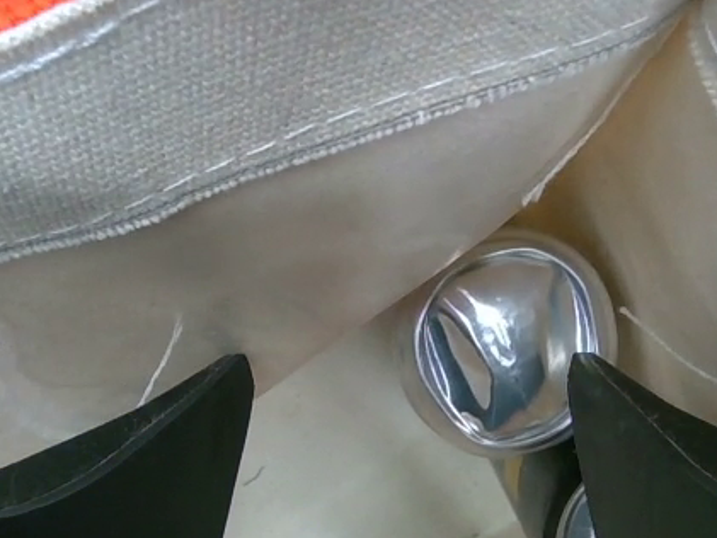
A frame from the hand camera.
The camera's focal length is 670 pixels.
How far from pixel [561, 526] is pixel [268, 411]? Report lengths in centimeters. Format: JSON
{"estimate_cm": 17.4}
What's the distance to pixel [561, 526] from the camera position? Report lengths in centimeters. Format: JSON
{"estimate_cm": 15.6}
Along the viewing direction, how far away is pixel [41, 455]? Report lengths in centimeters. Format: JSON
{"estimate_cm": 9.6}
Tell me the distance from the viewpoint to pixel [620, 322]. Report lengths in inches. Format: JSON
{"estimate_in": 6.1}
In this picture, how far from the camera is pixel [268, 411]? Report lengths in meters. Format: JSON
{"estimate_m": 0.306}
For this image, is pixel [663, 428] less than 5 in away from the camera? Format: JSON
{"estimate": true}
